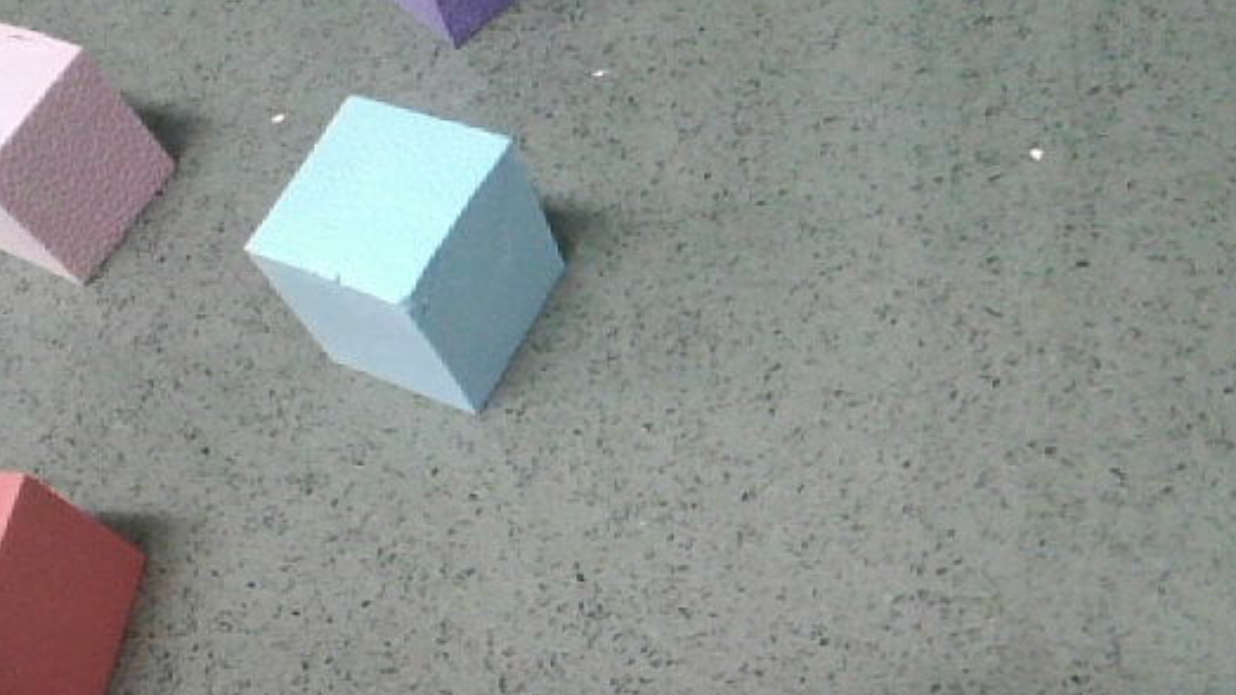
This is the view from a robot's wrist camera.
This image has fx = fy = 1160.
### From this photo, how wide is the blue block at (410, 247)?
8.2cm.

